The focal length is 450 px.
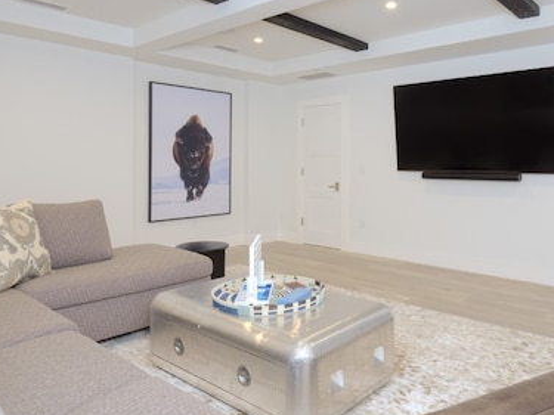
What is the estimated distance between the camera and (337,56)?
5.28 m

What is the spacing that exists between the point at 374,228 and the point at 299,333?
12.9 feet

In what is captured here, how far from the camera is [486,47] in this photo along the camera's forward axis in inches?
168

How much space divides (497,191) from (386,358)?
3044mm

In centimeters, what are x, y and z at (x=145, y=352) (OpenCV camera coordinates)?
(-80, 90, 306)

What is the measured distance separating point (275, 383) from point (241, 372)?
231mm

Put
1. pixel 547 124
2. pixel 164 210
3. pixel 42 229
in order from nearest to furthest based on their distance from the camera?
1. pixel 42 229
2. pixel 547 124
3. pixel 164 210

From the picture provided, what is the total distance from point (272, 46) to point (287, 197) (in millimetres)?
2477

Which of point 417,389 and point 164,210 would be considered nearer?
point 417,389

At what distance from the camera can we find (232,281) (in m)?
2.92

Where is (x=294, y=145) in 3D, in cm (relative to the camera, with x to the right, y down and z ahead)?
(30, -97, 686)

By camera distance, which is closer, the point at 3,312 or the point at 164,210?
the point at 3,312

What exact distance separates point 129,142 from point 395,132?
10.5ft

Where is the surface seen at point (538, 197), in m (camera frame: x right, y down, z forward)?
(2.73, -0.10, 4.32)

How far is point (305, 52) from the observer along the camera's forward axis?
5555mm

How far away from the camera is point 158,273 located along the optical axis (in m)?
3.36

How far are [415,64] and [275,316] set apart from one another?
3.98 metres

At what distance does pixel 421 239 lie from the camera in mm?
5342

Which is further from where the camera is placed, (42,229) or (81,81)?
(81,81)

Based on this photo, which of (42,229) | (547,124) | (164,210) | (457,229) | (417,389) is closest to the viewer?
(417,389)

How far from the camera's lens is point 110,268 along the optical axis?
131 inches

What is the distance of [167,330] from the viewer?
2674 mm

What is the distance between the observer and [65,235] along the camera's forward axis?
3441 millimetres
